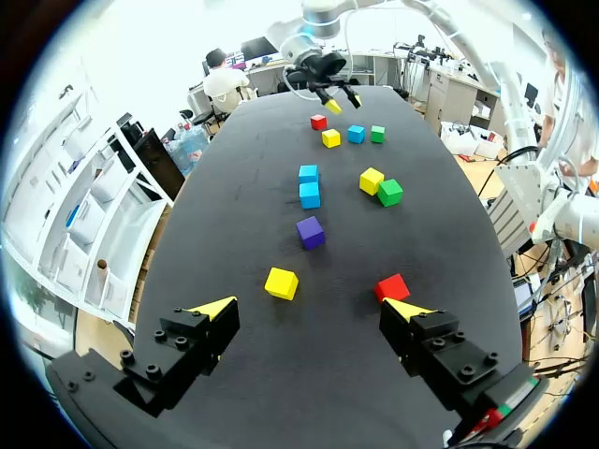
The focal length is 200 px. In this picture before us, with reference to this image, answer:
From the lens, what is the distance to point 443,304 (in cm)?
20.6

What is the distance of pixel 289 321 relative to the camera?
0.754 ft

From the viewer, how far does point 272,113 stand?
0.585 metres

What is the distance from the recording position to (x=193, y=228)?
34.0 centimetres

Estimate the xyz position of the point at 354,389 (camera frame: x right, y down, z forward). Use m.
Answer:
(0.053, 0.188, 0.169)

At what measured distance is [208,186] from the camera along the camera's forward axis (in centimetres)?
40.6

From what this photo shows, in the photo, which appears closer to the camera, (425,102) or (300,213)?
(300,213)

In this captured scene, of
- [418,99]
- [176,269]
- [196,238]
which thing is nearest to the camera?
[176,269]

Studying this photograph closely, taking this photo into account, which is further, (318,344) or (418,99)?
(418,99)

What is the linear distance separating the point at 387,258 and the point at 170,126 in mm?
2732

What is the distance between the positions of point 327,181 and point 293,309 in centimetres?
23.3

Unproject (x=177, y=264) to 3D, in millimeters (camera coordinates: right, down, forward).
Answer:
(-240, 65, 298)

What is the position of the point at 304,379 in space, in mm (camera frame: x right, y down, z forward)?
(-5, 179, 184)

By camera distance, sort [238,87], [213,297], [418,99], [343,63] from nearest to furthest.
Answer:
[213,297] → [343,63] → [238,87] → [418,99]

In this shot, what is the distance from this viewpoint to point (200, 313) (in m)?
0.069

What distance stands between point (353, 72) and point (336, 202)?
2693 millimetres

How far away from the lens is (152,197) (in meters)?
1.542

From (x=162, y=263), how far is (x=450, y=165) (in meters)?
0.648

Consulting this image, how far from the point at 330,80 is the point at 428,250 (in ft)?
1.498

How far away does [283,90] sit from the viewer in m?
1.917

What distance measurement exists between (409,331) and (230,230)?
0.313 meters

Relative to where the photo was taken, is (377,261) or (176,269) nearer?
(377,261)

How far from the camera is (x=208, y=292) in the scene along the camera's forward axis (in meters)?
0.263
